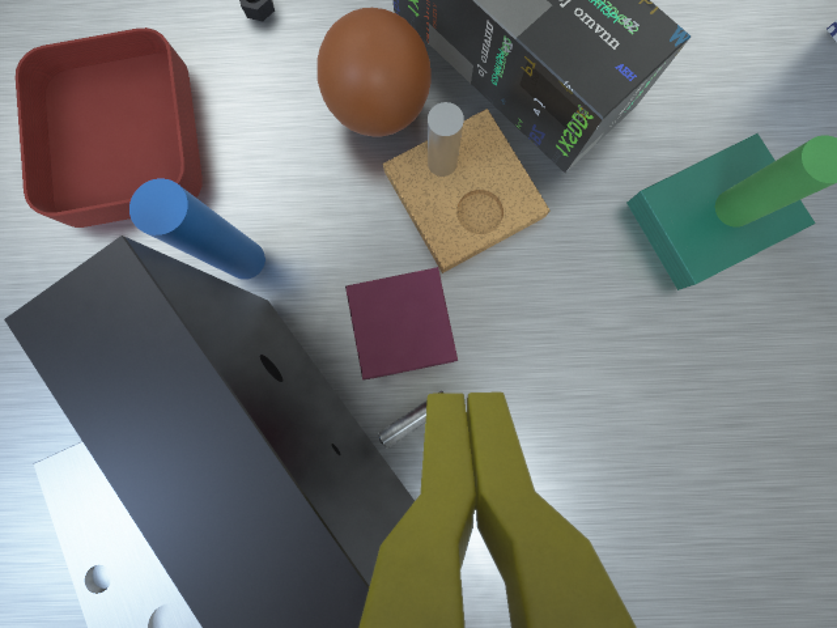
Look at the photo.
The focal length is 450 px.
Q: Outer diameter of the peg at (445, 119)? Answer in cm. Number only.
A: 2
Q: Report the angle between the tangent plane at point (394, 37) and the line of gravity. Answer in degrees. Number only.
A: 65
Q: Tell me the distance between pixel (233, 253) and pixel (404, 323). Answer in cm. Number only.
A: 10
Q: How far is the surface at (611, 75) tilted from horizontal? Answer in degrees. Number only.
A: 0
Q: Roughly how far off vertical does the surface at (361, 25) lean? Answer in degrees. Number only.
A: 78
